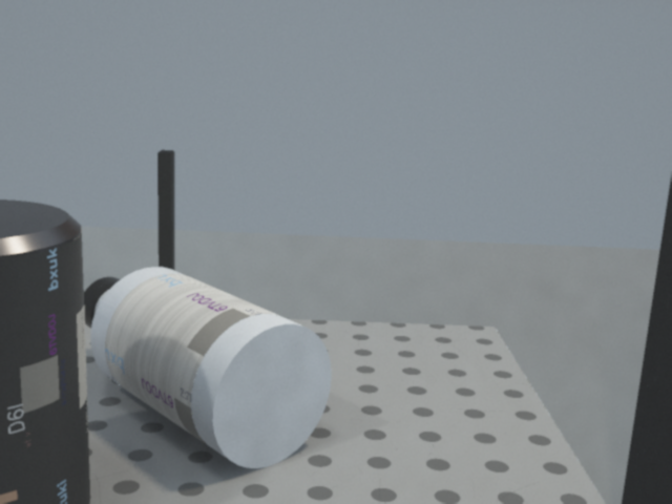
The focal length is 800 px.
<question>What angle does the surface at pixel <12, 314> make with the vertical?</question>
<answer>0 deg.</answer>
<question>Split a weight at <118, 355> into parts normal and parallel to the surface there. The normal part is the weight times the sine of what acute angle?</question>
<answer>1 deg.</answer>
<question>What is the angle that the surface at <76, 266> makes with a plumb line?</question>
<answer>0 deg.</answer>
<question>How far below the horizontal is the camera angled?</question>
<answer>14 deg.</answer>
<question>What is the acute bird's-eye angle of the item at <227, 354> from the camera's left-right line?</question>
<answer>47 deg.</answer>
